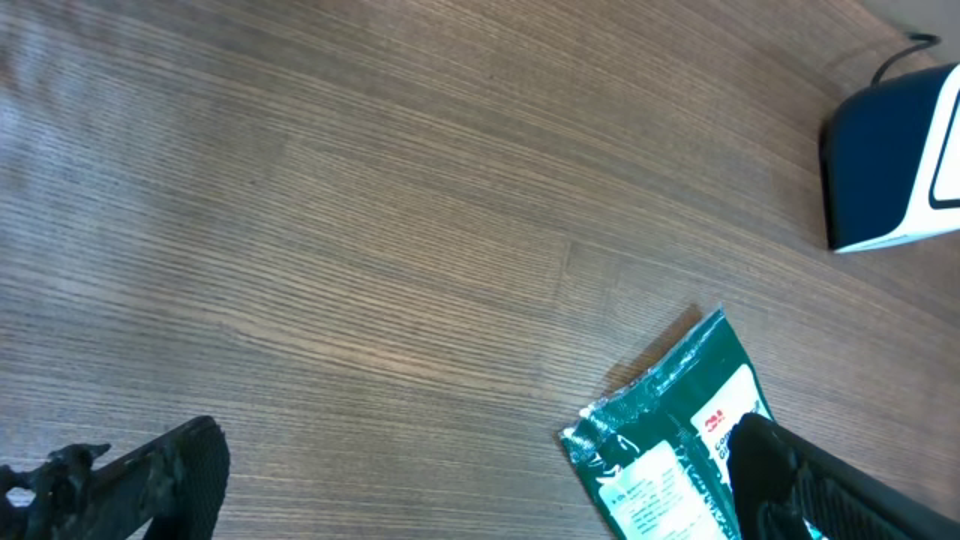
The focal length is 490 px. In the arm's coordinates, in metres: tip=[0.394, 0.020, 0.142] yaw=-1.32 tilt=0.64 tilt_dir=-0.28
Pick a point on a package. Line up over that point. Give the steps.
Package: pixel (645, 443)
Where the gripper would land: (367, 364)
Gap right in the image ≈ 0.163 m
Gap up in the image ≈ -0.050 m
Image right, in the arm's axes = (cos(yaw), sin(yaw)) = (cos(-1.32), sin(-1.32)) = (0.248, -0.969)
Image up, in the arm's axes = (-sin(yaw), cos(yaw)) = (0.969, 0.248)
Move = gap right * image right + gap up * image up = 0.163 * (0.248, -0.969) + (-0.050) * (0.969, 0.248) = (-0.008, -0.170) m
Target = tip + move = (0.394, 0.020) + (-0.008, -0.170) = (0.386, -0.150) m
Length of the move = sqrt((-0.008)^2 + (-0.170)^2) = 0.170 m
Lined up before moving (within 0.02 m)? 0.170 >= 0.02, so no
